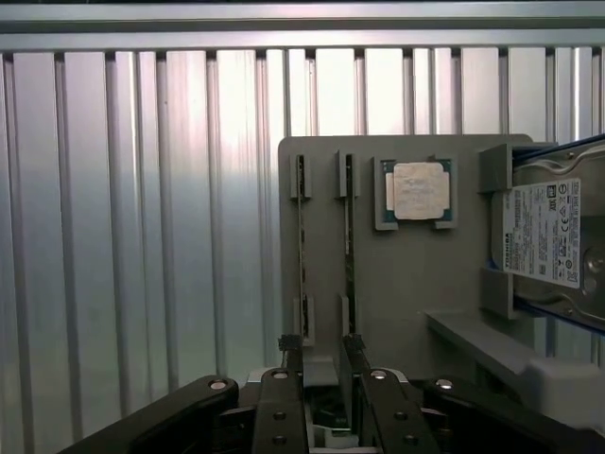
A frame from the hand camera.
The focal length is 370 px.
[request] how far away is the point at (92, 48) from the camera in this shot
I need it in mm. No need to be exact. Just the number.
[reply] 293
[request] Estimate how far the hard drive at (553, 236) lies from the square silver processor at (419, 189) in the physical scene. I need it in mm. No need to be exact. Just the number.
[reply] 93
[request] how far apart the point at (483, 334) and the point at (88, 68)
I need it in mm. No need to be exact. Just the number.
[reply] 355
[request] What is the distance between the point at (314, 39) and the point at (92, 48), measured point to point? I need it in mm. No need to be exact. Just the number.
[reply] 177
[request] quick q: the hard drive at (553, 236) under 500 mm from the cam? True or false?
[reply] true
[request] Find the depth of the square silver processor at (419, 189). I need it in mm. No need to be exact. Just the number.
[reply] 282
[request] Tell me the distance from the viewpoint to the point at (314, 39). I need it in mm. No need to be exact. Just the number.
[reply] 297
